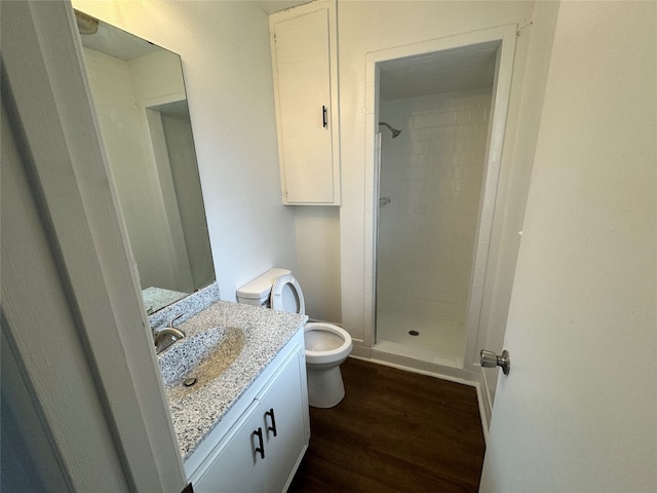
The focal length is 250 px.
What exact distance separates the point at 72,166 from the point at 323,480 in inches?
62.8

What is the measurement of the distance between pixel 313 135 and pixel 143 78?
3.14ft

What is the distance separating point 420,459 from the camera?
1308mm

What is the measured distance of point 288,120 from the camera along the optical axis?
68.8 inches

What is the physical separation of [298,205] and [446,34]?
4.54 ft

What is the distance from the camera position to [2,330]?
0.70ft

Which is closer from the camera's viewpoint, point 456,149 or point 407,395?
point 407,395

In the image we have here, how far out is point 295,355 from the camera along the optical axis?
113cm

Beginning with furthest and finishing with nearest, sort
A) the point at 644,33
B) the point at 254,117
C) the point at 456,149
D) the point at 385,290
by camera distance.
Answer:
1. the point at 385,290
2. the point at 456,149
3. the point at 254,117
4. the point at 644,33

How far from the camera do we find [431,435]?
1.43 metres

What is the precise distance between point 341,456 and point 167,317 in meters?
1.14

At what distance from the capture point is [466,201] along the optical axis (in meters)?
2.25

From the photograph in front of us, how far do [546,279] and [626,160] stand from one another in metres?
0.28

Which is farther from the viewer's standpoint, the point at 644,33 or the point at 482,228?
the point at 482,228

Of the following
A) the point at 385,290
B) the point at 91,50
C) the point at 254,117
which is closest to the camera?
the point at 91,50

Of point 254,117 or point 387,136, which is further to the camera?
point 387,136

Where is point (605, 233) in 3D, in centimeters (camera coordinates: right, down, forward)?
(40, -2, 37)

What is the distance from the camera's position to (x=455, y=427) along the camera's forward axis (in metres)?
1.47

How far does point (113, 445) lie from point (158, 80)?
1.27 metres

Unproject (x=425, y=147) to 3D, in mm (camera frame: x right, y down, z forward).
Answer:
(878, -897, 2281)

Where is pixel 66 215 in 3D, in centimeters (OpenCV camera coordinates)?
(-26, -3, 25)

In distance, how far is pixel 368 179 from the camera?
166cm

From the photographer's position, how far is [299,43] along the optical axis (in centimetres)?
159
